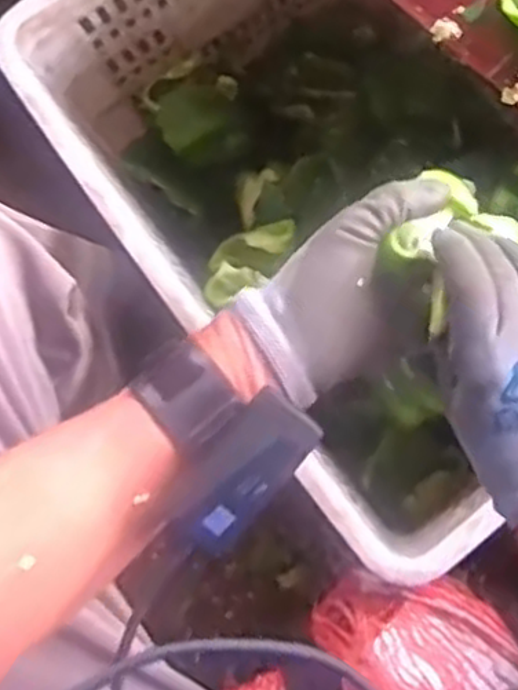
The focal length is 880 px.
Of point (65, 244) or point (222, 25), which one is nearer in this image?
point (65, 244)

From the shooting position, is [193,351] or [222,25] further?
[222,25]

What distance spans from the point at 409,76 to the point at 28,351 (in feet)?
1.554

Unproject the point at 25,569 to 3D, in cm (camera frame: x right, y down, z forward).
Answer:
(-9.3, 8.8, 40.5)

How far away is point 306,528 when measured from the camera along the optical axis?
91.7 cm

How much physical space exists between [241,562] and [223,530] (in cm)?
53.7

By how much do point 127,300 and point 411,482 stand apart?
0.319 meters

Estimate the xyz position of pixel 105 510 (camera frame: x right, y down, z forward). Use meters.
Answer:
(-0.064, 0.068, 0.418)

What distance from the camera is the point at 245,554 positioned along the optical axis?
3.059ft

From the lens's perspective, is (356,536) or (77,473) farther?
(356,536)

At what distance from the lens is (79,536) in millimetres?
415

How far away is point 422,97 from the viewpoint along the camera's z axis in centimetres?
80.2

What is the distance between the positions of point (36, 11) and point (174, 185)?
0.198 metres

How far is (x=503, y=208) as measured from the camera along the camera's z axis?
27.72 inches

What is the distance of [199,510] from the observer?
1.335 ft

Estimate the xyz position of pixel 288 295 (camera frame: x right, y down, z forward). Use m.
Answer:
(0.015, -0.026, 0.444)

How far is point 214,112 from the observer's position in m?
0.797

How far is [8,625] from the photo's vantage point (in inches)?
16.08

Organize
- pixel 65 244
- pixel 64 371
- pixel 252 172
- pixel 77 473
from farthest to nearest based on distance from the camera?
pixel 252 172, pixel 65 244, pixel 64 371, pixel 77 473

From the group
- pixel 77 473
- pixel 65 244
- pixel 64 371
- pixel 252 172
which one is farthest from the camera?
pixel 252 172

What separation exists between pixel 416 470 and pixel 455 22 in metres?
0.437

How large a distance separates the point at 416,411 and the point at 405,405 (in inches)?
0.41

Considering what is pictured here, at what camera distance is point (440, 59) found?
812mm
